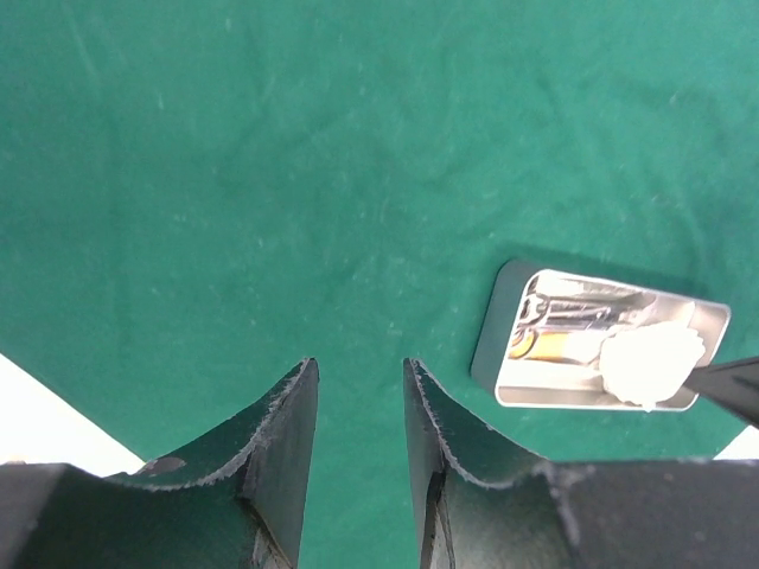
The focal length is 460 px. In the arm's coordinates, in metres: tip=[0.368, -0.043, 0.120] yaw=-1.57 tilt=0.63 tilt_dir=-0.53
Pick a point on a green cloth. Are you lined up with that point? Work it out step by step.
Green cloth: pixel (249, 186)
Where the gripper would land if lowered straight down: (299, 278)
Offset right in the image ≈ -0.022 m
Offset up in the image ≈ 0.048 m
Image right, in the arm's axes = (cos(yaw), sin(yaw)) = (cos(-1.57), sin(-1.57)) = (0.001, -1.000)
Image up, in the arm's axes = (-sin(yaw), cos(yaw)) = (1.000, 0.001)
Move = offset right · image right + offset up · image up = -0.022 · (0.001, -1.000) + 0.048 · (1.000, 0.001) = (0.048, 0.022) m
Goal = tip + move = (0.368, -0.043) + (0.048, 0.022) = (0.416, -0.021) m
Length of the move = √(0.048² + 0.022²) = 0.053 m
Lined up (within 0.02 m)? 0.053 ≥ 0.02, so no
